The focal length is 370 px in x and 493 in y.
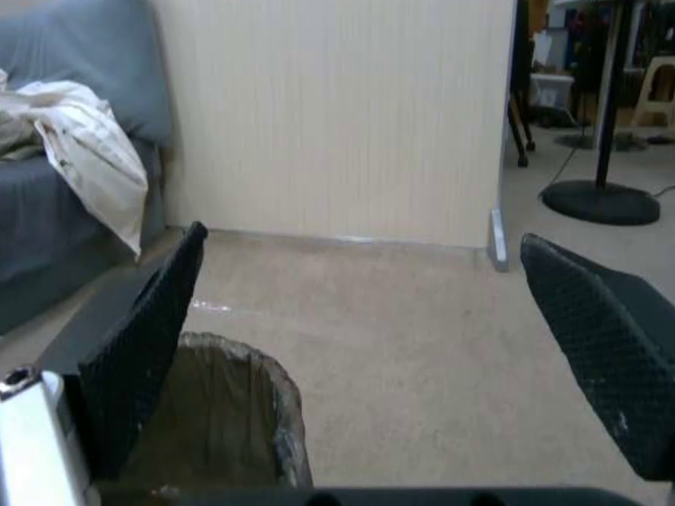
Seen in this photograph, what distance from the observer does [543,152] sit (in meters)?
2.38

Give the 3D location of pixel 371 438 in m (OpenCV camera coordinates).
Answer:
(0.059, 0.239, 0.635)

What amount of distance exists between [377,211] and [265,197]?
1.323 feet

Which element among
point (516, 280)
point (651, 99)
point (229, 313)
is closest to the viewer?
point (229, 313)

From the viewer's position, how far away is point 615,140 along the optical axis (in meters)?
2.57

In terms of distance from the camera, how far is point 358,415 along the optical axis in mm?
677

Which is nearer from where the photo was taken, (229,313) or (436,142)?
(229,313)

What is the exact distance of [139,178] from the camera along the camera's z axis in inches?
44.69

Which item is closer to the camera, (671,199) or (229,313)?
(229,313)

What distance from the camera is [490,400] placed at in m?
0.69

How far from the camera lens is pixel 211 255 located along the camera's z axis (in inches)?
49.79

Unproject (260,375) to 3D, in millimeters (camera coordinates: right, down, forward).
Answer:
(-73, 88, 353)

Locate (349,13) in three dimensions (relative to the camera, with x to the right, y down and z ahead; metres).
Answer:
(0.037, -0.546, 1.124)

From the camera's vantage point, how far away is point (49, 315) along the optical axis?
0.97 metres

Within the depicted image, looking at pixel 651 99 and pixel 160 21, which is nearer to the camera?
pixel 160 21

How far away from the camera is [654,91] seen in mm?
2992

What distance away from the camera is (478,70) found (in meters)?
1.10

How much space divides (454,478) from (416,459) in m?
0.06

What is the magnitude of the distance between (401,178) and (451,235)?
8.60 inches

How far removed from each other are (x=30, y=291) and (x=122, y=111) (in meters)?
0.50

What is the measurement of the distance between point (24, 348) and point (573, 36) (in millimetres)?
4215

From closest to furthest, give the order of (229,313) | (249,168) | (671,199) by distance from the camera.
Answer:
(229,313) < (249,168) < (671,199)

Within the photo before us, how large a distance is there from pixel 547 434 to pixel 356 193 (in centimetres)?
80.4
